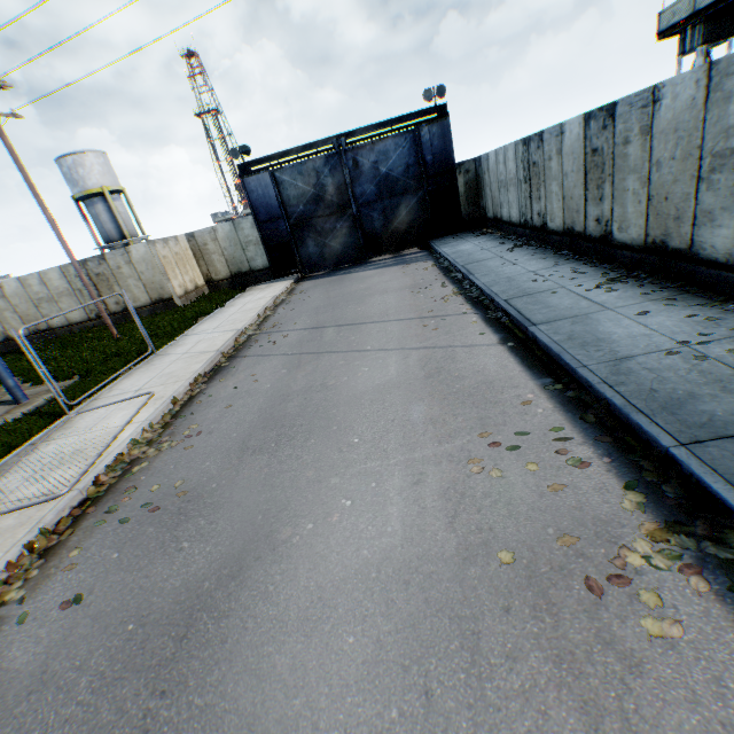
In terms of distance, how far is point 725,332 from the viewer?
516 cm

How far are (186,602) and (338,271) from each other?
17.9 meters

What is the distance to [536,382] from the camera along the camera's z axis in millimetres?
5539

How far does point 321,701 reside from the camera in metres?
2.59

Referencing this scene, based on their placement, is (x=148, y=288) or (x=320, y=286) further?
(x=148, y=288)

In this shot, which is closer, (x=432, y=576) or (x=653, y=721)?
(x=653, y=721)

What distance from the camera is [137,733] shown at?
269 cm

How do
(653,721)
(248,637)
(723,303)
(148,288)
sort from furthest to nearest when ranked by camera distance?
(148,288)
(723,303)
(248,637)
(653,721)

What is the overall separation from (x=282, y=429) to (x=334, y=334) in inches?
174

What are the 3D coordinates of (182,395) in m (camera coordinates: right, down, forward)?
(-4.27, 0.65, 8.51)

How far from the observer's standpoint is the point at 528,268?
1048cm

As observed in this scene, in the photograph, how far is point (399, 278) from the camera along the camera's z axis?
1452cm

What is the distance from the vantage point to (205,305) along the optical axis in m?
18.5

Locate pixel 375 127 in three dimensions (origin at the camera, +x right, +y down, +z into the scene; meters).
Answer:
(0.44, -12.18, 18.69)

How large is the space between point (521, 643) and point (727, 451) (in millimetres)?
2650

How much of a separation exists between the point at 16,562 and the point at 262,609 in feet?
12.0

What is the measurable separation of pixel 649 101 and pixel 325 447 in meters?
8.53

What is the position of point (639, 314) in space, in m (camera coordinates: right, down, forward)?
(4.59, -0.88, 6.19)

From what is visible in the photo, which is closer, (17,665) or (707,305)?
(17,665)

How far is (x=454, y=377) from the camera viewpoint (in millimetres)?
6273

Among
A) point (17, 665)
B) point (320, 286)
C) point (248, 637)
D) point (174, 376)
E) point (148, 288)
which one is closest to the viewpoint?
point (248, 637)

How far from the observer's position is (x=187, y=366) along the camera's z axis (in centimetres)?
1002

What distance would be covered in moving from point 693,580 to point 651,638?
60cm
